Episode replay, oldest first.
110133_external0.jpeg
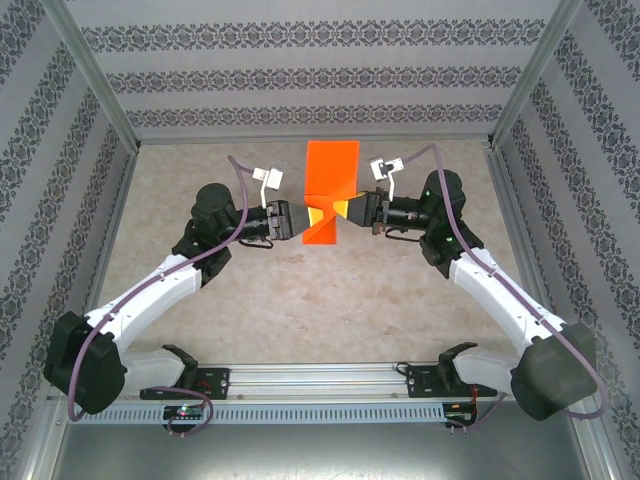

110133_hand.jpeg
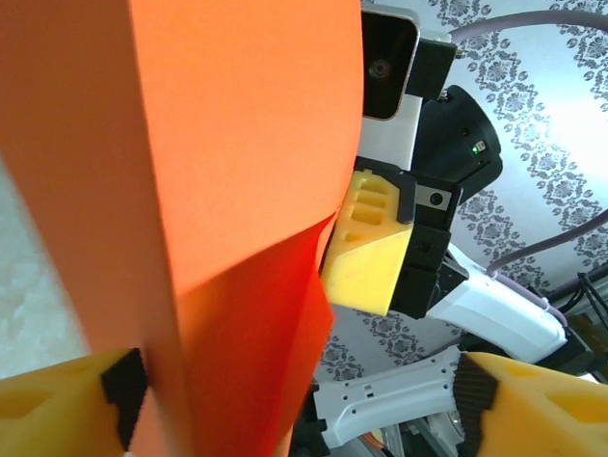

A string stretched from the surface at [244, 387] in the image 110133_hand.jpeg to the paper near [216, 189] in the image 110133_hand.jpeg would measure 45 millimeters.
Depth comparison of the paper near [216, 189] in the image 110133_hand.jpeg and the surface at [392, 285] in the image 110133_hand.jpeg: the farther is the surface at [392, 285] in the image 110133_hand.jpeg.
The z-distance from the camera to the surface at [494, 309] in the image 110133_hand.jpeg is 340 millimeters.
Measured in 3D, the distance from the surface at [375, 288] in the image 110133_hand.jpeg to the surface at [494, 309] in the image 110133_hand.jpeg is 266 millimeters.
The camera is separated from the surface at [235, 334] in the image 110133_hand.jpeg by 81 millimeters.
